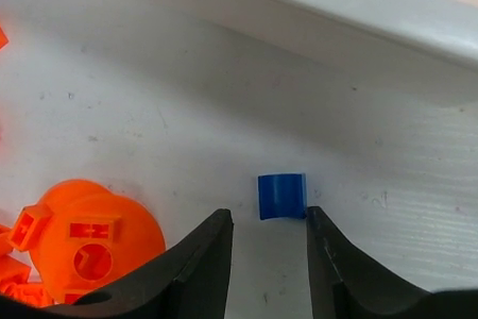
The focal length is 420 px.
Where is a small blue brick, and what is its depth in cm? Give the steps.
Position in the image: (283, 199)
Edges: (259, 197), (305, 195)
Size in pixels = √((305 − 259)² + (197 − 195)²) = 46 px
Physical size ≈ 1.6 cm
Depth = focal length × physical size ÷ size in pixels = 420 × 1.6 ÷ 46 = 14.6 cm
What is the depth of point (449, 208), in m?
0.144
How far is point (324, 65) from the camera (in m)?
0.149
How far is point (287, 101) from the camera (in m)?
0.153
